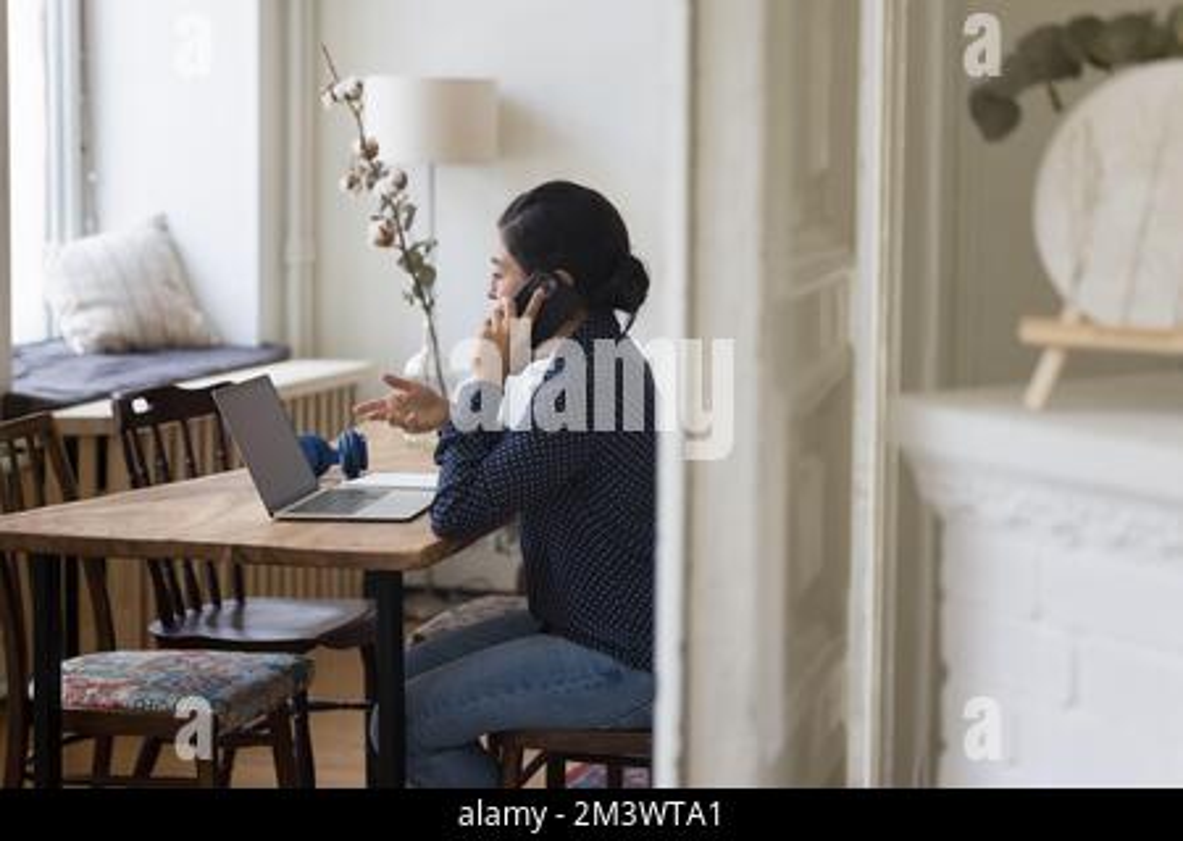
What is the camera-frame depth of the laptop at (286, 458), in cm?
356.6
